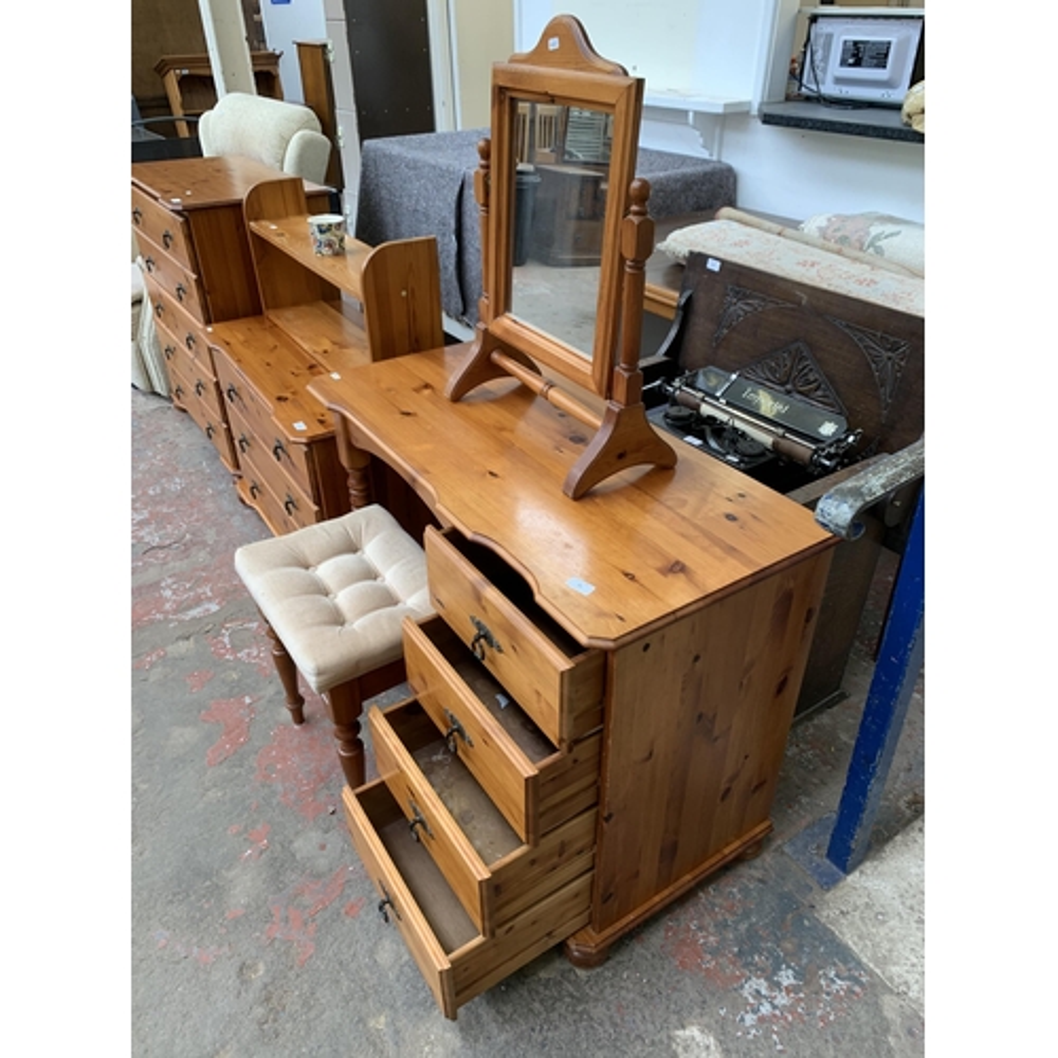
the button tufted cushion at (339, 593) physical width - 35 cm
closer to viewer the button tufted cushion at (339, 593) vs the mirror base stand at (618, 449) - the mirror base stand
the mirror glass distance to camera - 184 cm
